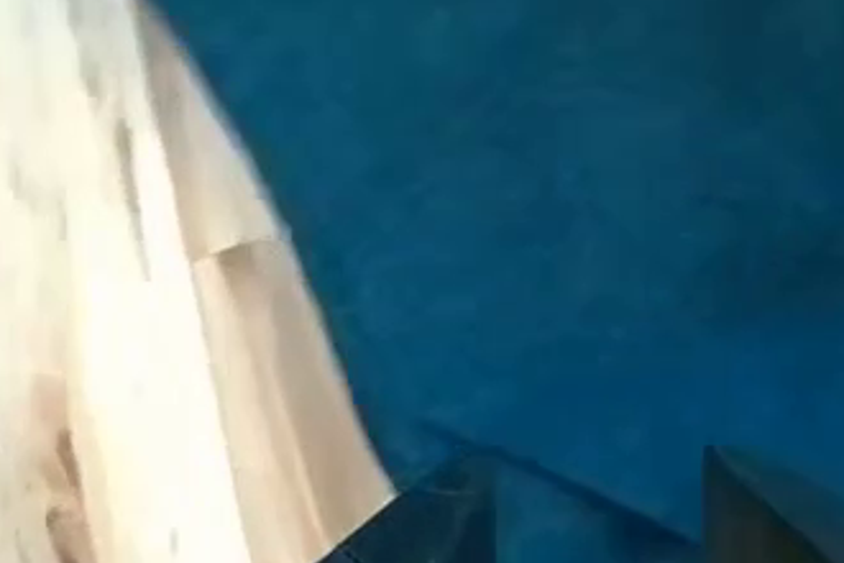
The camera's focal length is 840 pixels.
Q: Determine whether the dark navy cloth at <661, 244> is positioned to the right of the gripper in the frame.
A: yes
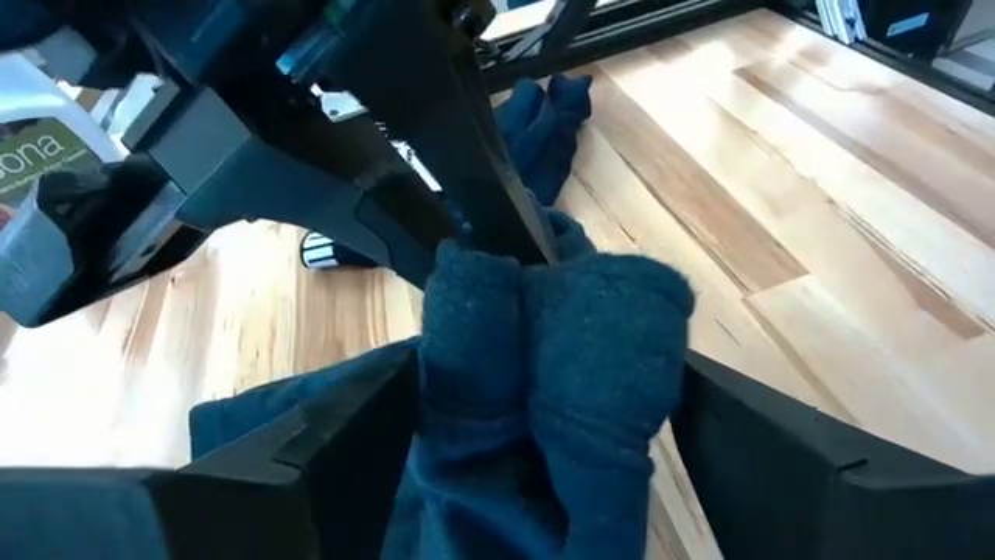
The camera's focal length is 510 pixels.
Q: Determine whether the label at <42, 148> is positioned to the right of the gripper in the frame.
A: no
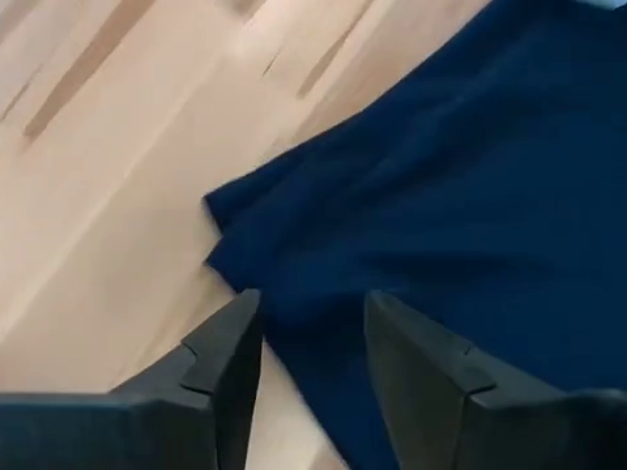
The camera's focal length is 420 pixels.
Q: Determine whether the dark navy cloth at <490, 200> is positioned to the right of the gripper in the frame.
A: yes
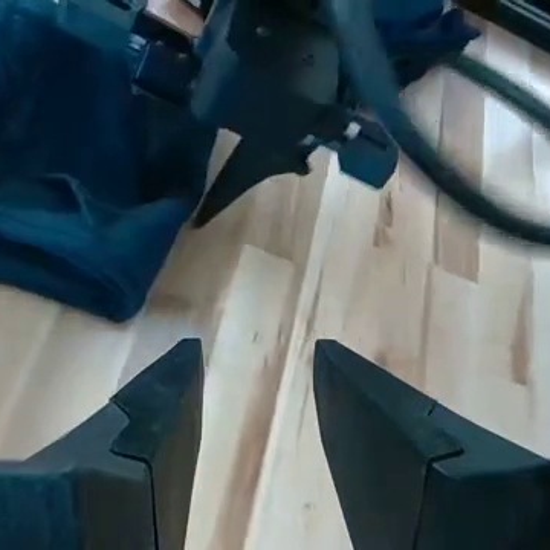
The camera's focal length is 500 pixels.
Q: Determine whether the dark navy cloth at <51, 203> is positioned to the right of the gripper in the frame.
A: no
